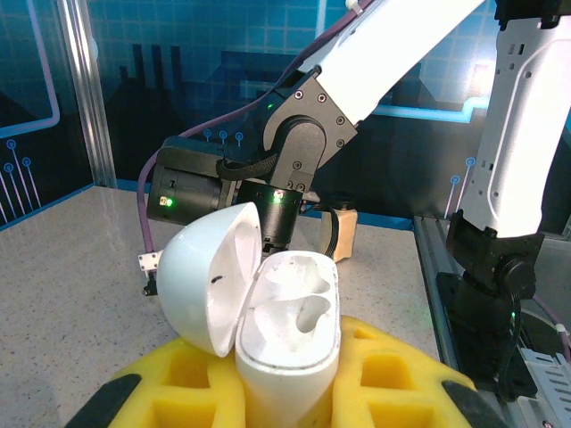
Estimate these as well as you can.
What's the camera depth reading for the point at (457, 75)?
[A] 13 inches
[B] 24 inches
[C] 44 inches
B
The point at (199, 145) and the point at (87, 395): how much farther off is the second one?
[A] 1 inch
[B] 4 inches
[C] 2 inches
C
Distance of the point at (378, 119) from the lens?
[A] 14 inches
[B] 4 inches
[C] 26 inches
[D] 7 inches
C
